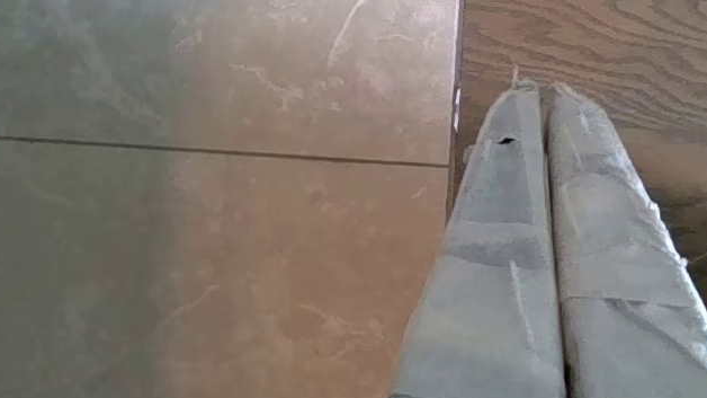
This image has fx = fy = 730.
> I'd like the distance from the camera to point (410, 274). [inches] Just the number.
23.7
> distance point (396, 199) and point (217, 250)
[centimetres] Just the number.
15.5
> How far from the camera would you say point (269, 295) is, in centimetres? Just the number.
62.4
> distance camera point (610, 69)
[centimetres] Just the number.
55.3
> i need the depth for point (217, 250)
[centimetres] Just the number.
62.9
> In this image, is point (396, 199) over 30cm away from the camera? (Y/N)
Y
